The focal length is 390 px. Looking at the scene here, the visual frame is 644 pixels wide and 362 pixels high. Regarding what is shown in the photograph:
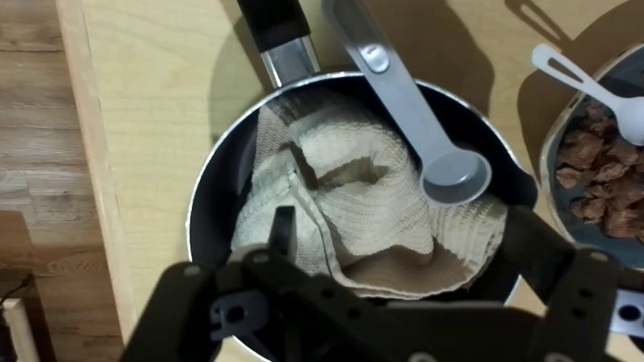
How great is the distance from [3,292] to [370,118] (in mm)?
1500

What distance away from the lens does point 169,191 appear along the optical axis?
1.022ft

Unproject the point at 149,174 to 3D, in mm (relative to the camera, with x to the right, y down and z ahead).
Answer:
(-135, -5, 307)

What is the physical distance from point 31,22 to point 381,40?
1.158 metres

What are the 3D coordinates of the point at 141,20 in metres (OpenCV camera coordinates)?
(-0.125, -0.111, 0.271)

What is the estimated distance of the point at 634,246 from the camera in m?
0.308

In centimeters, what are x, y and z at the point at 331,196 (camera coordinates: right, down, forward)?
(0.6, 1.0, 24.9)

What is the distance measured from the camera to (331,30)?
0.897 ft

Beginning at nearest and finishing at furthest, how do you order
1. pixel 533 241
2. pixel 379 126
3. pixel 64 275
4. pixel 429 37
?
pixel 533 241 < pixel 379 126 < pixel 429 37 < pixel 64 275

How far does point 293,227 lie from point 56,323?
1.499m

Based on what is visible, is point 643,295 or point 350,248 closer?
point 643,295

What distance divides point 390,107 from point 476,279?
14.8cm

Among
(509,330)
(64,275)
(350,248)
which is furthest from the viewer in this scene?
(64,275)

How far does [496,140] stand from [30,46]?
1.204 metres

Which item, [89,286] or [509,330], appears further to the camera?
[89,286]

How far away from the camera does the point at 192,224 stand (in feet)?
0.736

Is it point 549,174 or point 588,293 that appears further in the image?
point 549,174

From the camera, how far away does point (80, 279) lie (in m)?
1.231

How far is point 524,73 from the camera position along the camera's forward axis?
283 mm

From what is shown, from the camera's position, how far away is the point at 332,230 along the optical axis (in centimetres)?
25.2

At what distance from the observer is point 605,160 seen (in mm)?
283

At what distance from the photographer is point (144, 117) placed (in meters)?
0.293
